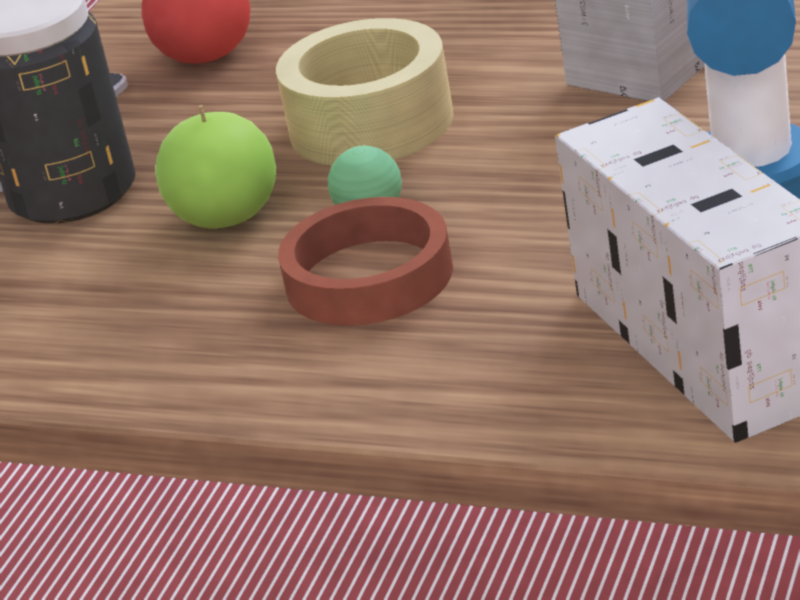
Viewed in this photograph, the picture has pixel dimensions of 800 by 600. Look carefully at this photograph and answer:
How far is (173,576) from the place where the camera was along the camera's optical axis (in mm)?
2173

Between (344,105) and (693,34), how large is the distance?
25.3cm

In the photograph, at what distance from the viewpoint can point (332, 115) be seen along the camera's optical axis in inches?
50.27

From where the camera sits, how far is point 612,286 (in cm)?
108.0

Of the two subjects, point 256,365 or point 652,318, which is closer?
point 652,318

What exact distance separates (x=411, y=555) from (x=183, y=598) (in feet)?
0.767

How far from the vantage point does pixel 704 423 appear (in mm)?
1022

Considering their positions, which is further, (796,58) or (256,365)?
(796,58)

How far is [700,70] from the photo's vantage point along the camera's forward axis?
1326mm

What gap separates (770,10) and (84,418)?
413 mm

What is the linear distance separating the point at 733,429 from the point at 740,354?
0.041 m

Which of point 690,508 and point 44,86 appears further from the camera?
point 44,86

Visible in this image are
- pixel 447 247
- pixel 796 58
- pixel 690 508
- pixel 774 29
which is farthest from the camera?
pixel 796 58

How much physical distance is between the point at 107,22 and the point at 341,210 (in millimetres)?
404

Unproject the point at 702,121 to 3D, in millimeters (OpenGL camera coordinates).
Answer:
(181, 107, -1271)

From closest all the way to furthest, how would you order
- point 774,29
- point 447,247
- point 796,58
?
point 774,29, point 447,247, point 796,58

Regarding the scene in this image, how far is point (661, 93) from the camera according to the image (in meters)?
1.293

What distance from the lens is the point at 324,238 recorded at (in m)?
1.203

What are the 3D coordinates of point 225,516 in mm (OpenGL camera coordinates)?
(-184, -229, -2244)

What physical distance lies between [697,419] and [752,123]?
0.191 metres

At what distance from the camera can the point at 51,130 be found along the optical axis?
1.252m

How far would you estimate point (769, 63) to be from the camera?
3.619 ft

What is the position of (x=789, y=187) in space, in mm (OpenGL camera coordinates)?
(209, 60, -1141)
